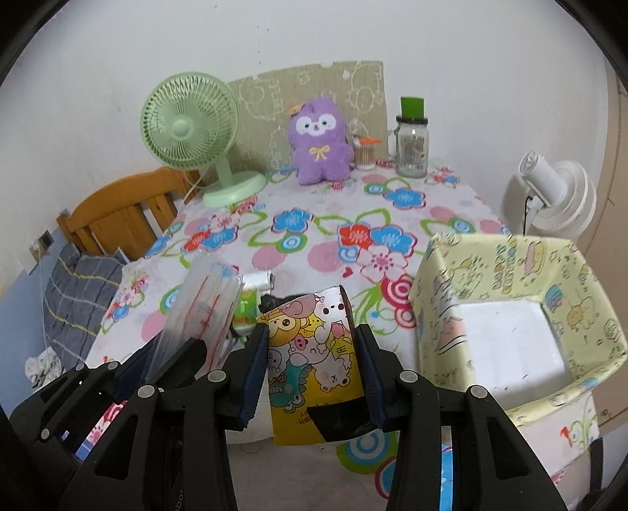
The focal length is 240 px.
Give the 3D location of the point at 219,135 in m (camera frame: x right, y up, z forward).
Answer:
(-0.178, 0.259, 0.392)

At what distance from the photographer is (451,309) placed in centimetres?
13.2

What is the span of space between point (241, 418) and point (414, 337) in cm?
20.7

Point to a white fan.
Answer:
(557, 196)

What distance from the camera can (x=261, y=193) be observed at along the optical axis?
0.535 m

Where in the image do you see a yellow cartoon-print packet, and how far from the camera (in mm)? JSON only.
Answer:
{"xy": [314, 353], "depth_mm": 105}

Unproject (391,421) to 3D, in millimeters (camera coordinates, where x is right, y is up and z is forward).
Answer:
(25, -48, 63)

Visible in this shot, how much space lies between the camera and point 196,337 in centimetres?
13.0

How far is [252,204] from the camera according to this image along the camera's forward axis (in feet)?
1.635

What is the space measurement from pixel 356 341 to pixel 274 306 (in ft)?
0.428

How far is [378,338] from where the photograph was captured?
0.234 m

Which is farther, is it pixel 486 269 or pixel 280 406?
pixel 486 269

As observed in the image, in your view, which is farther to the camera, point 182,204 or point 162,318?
point 182,204

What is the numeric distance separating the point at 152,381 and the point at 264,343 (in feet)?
0.189

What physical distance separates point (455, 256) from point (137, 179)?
0.879m

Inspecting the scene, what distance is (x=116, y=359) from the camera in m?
0.248

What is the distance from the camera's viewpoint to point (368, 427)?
87 mm

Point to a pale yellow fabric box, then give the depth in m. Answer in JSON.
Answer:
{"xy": [470, 283], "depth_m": 0.202}

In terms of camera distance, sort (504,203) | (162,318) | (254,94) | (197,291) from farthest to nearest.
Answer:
(504,203) > (254,94) > (162,318) > (197,291)

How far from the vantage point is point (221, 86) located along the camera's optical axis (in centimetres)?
32.8
